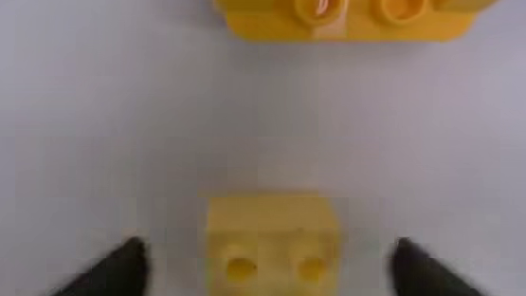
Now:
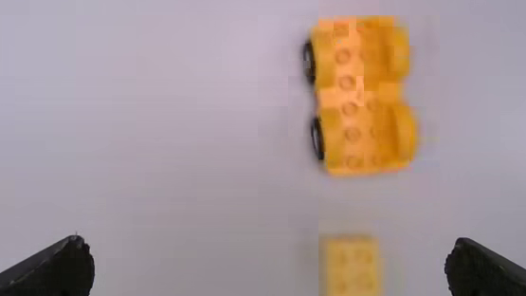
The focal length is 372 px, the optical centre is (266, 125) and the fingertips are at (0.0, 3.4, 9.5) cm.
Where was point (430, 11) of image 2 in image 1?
out of view
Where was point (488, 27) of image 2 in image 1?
out of view
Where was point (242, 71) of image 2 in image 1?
out of view
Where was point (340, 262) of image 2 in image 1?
[235, 268]
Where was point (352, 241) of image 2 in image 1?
[279, 204]
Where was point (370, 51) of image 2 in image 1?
out of view
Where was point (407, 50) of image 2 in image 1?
out of view
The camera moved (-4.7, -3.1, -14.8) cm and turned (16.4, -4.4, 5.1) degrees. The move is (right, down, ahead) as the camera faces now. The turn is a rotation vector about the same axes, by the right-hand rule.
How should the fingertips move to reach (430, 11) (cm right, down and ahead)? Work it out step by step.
Match in image 1: out of view, so can't triangulate
Depth by eye: about 24.4 cm
Right of the camera = (x - centre x) * depth / focal length = (430 - 266) * 24.4 / 372 = 10.8 cm
Down from the camera = (y - centre y) * depth / focal length = (11 - 125) * 24.4 / 372 = -7.5 cm
Offset = (right, down, depth) - fingertips = (10.8, -7.5, 24.4) - (0.0, 3.4, 9.5) = (10.8, -10.9, 14.9) cm
If I closed now, would that point be between the fingertips? no
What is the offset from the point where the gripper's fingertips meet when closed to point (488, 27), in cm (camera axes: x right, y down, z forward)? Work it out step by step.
Match in image 1: out of view, so can't triangulate
Depth by eye: about 24.5 cm
Right of the camera: about 14.9 cm
Down from the camera: about -6.5 cm
Offset = (right, down, depth) - fingertips = (14.9, -6.5, 24.5) - (0.0, 3.4, 9.5) = (14.9, -9.9, 15.0) cm
If I closed now, would that point be between the fingertips? no
